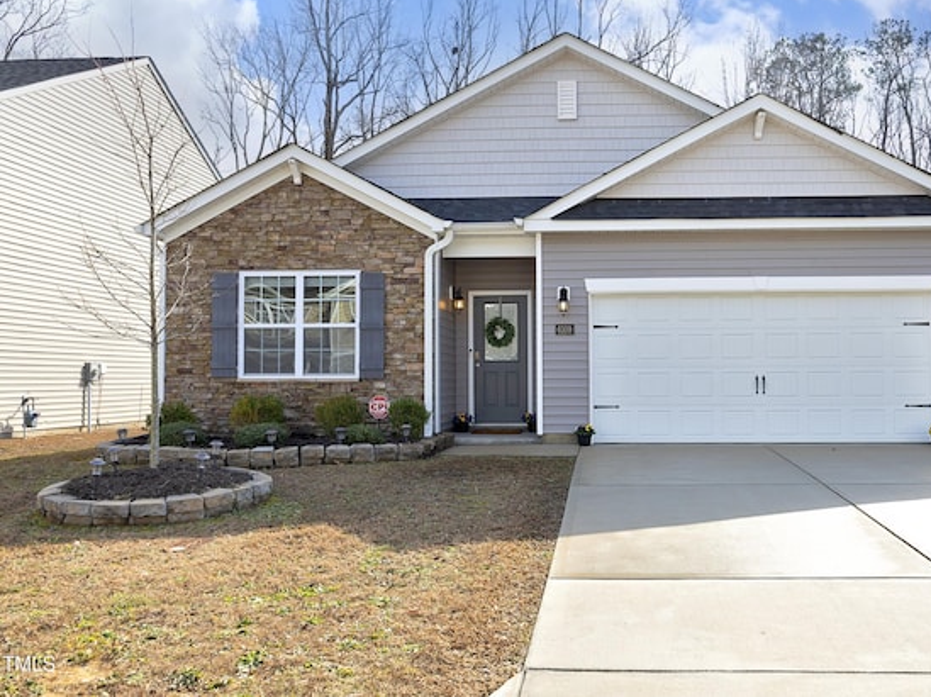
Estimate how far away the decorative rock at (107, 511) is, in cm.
579.3
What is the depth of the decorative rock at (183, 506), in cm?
595.1
